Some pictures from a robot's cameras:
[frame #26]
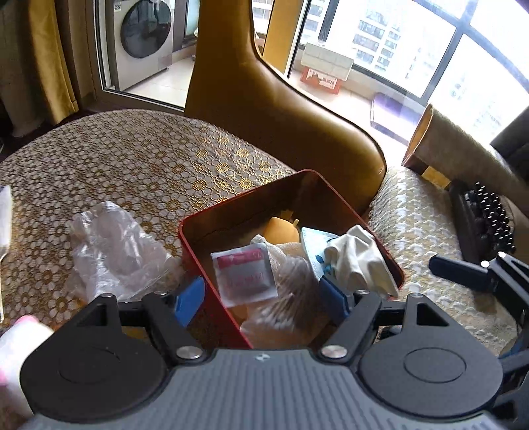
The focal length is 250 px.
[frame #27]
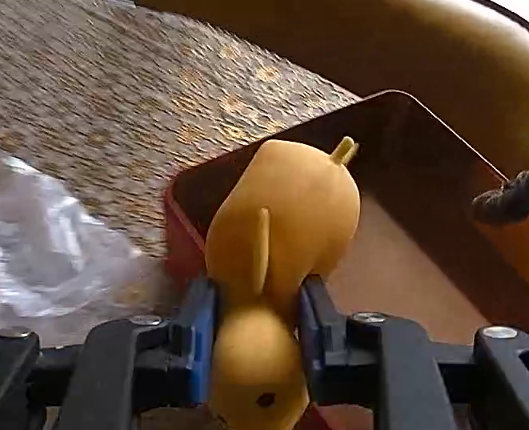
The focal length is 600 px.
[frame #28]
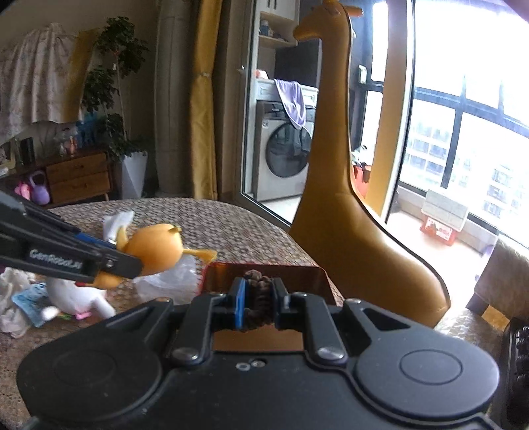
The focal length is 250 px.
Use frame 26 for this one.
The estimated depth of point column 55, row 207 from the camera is 10 inches.
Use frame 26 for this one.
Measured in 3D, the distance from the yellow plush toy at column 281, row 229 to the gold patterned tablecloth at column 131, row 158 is 10 inches.
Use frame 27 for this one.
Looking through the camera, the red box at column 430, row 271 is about 15 inches away.
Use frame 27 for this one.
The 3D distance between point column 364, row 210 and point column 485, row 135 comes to 14 inches.
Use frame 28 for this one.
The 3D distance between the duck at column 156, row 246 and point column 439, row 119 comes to 96 inches.
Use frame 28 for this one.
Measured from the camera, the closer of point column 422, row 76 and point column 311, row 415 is point column 311, row 415.
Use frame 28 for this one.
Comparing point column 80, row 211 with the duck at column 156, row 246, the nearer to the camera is the duck at column 156, row 246.
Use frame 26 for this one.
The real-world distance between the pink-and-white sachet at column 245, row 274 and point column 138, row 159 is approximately 10 inches.
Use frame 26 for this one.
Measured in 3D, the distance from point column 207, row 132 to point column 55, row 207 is 11 inches.
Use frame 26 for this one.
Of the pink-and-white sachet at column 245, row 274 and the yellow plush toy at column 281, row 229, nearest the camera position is the pink-and-white sachet.
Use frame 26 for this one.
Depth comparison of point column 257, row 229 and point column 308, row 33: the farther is point column 308, row 33.
